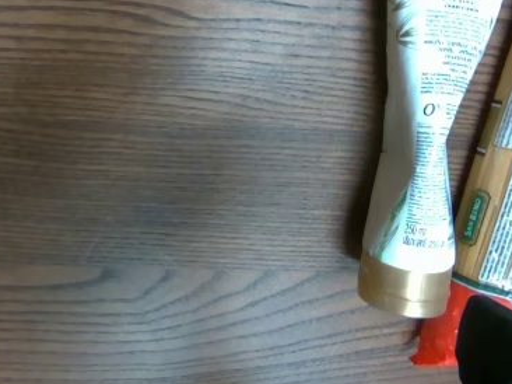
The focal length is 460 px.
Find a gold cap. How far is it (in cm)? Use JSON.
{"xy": [403, 292], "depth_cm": 23.5}
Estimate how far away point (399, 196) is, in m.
0.232
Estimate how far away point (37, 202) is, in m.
0.269
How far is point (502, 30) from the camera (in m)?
0.259
